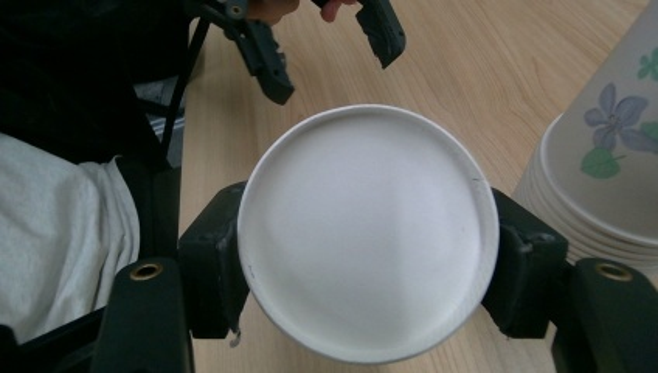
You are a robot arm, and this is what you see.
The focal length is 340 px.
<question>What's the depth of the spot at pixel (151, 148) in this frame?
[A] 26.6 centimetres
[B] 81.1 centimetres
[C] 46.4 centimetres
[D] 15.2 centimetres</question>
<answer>[C] 46.4 centimetres</answer>
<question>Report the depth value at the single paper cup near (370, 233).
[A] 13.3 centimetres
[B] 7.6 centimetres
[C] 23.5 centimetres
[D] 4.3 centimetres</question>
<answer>[B] 7.6 centimetres</answer>
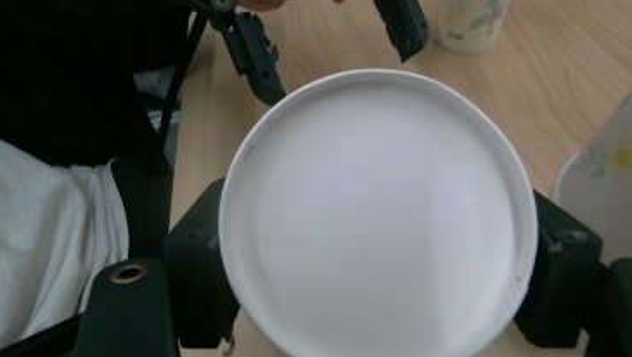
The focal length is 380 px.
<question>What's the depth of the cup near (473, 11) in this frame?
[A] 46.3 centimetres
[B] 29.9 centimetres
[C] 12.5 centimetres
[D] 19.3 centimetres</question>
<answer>[B] 29.9 centimetres</answer>
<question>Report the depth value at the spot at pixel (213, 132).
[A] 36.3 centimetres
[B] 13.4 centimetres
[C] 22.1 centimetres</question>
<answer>[A] 36.3 centimetres</answer>
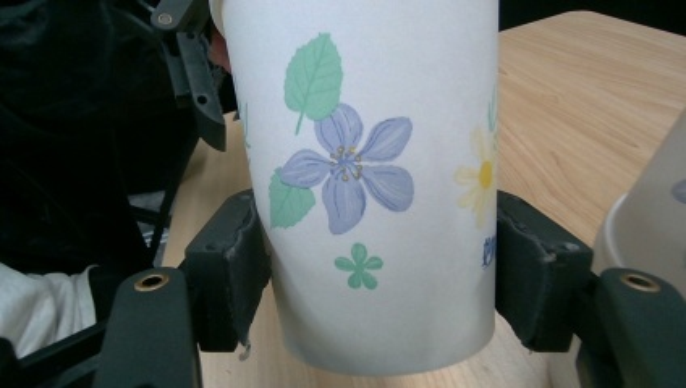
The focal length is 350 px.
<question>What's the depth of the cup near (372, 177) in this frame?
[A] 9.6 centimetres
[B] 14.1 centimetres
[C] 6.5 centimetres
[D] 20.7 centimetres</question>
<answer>[C] 6.5 centimetres</answer>
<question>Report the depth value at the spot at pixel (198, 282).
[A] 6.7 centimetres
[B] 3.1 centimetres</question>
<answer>[A] 6.7 centimetres</answer>
